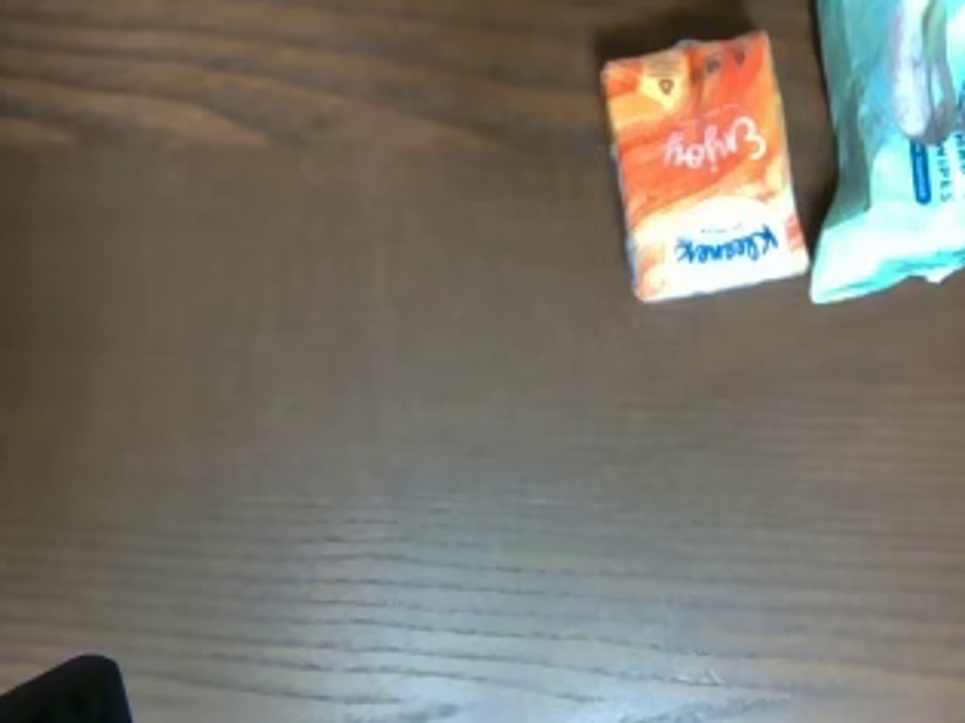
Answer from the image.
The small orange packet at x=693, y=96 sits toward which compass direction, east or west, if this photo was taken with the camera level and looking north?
east
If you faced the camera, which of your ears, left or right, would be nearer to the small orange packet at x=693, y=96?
left
